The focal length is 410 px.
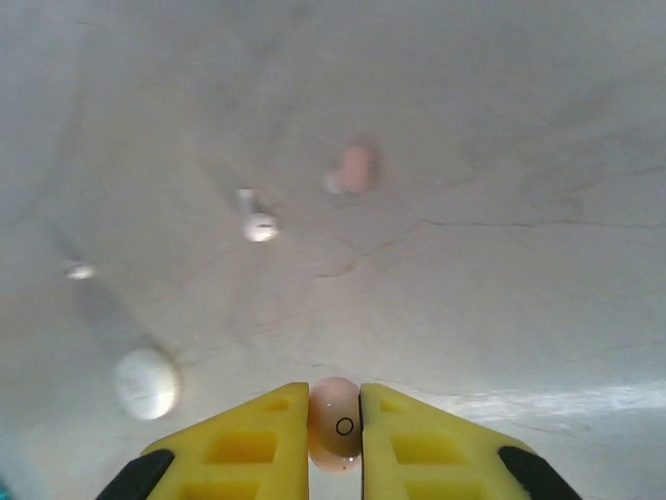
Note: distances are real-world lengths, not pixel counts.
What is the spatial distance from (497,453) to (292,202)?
17.5cm

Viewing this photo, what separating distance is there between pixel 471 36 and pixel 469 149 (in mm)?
46

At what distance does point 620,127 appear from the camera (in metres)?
0.15

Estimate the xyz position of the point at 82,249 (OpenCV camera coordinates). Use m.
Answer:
(-0.193, -0.002, 0.319)

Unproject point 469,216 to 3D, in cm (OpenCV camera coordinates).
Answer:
(6.2, -1.6, 17.9)

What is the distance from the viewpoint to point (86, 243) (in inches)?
12.40

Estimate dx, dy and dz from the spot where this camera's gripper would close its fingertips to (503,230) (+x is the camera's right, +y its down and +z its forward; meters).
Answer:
(0.073, -0.044, 0.081)

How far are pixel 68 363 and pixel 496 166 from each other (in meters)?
0.37

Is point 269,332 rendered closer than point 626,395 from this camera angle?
No

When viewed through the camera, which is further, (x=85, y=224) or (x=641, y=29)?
(x=85, y=224)

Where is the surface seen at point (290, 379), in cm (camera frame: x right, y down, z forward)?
(-2.2, 7.5, 23.9)

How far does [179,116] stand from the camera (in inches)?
9.89

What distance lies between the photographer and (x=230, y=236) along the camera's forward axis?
0.25m

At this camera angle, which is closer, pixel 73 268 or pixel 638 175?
pixel 638 175

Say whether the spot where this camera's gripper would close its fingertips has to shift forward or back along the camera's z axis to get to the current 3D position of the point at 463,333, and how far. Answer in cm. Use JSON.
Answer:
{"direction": "forward", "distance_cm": 9.5}

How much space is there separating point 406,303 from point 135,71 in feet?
0.74

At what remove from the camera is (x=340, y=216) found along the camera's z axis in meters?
0.21

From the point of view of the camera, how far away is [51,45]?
0.990 feet

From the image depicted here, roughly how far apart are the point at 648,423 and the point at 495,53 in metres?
0.16

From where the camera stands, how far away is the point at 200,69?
238 mm

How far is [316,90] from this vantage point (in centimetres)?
20.5

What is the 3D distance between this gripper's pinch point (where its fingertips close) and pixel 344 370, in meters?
0.13

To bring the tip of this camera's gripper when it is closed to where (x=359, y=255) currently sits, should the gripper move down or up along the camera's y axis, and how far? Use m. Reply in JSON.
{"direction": "up", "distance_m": 0.033}

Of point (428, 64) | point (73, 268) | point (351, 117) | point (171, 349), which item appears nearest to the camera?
point (428, 64)

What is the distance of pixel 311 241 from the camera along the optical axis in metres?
0.22

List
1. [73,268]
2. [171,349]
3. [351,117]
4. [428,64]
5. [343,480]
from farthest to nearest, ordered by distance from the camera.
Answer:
[73,268], [171,349], [343,480], [351,117], [428,64]

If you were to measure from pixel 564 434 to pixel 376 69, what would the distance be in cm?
18.2
